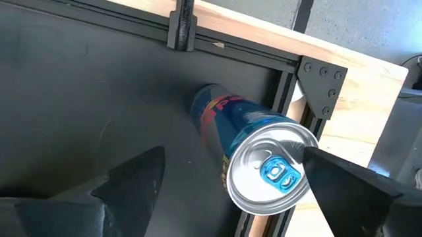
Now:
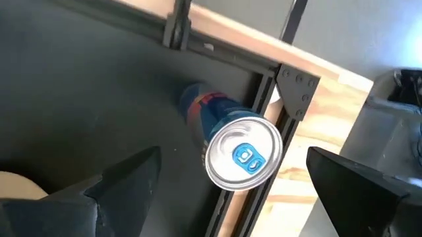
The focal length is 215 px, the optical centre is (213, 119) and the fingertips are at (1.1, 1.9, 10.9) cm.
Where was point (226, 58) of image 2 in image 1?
[239, 55]
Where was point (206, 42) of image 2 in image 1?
[215, 40]
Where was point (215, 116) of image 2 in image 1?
[234, 123]
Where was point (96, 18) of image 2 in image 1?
[93, 24]
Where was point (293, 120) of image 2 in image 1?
[319, 119]
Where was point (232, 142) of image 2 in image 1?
[258, 156]
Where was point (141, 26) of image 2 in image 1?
[142, 29]
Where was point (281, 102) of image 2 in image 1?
[304, 100]
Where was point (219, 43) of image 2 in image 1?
[229, 40]
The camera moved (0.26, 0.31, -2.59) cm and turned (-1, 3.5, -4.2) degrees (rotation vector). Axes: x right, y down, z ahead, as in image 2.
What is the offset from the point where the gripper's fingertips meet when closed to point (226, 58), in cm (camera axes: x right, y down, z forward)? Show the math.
Match in image 1: (239, 55)
Lens distortion: small
Corrected for the turn = (239, 55) rotated by (1, -3.5, 4.2) degrees = (231, 53)
Parallax in x = 231 − 226 = 5 px, too small to triangulate
Depth by eye ≈ 23.1 cm
Right of the camera = (x − centre x) × depth / focal length = (226 − 213) × 23.1 / 215 = 1.4 cm
Down from the camera = (y − centre y) × depth / focal length = (58 − 119) × 23.1 / 215 = -6.6 cm
From the fingertips = (right, down, depth) − fingertips = (1.4, -6.6, 23.1) − (1.1, 1.9, 10.9) = (0.3, -8.5, 12.2) cm
Would the fingertips close on that exact spot? no
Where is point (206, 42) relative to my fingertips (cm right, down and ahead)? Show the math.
Match in image 1: (215, 40)
Lens distortion: small
Corrected for the turn = (215, 40) rotated by (1, -3.5, 4.2) degrees = (208, 36)
Parallax in y = 36 − 42 = -6 px, too small to triangulate
Depth by eye ≈ 22.1 cm
Right of the camera = (x − centre x) × depth / focal length = (206 − 213) × 22.1 / 215 = -0.7 cm
Down from the camera = (y − centre y) × depth / focal length = (42 − 119) × 22.1 / 215 = -7.9 cm
From the fingertips = (right, down, depth) − fingertips = (-0.7, -7.9, 22.1) − (1.1, 1.9, 10.9) = (-1.8, -9.8, 11.2) cm
Would the fingertips close on that exact spot? no
